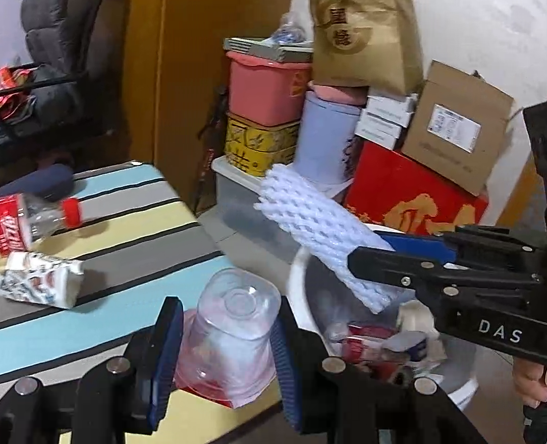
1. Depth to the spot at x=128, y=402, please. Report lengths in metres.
around 0.062 m
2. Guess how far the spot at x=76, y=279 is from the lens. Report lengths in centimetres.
around 20.9 cm
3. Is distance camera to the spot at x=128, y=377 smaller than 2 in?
no
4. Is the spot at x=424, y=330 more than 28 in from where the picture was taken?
no
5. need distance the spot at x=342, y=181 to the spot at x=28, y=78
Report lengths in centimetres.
around 102.0 cm
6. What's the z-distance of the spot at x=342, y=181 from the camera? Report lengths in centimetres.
around 95.7 cm
